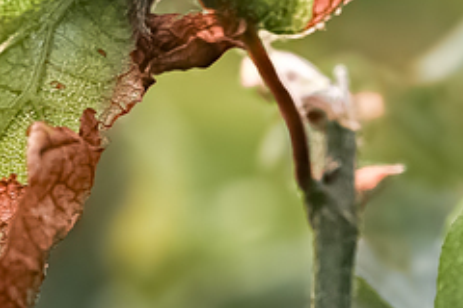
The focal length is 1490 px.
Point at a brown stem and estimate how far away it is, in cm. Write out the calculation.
Pixel: (282, 106)
Opposite edges: (249, 25), (311, 183)
Size in the image = √((311 - 249)² + (183 - 25)²) = 170 px
True size ≈ 1.2 cm
Distance = focal length · true size / size in the image = 1490 · 1.2 / 170 = 10.5 cm
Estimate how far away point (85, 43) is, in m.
0.10
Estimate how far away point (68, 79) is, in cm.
10.1
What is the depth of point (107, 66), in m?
0.10
